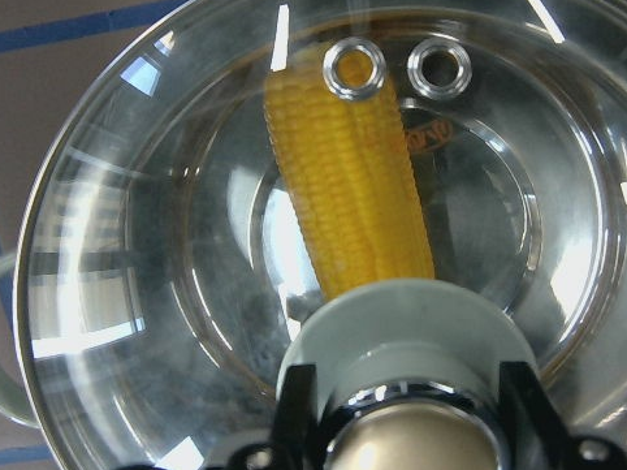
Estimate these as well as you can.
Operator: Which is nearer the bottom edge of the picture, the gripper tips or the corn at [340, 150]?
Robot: the gripper tips
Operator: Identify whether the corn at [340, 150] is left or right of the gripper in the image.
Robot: left
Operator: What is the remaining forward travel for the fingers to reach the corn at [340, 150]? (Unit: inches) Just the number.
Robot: 2.4
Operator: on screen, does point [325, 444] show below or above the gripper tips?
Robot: below
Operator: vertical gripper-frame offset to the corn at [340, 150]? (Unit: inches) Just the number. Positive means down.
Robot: -2.4
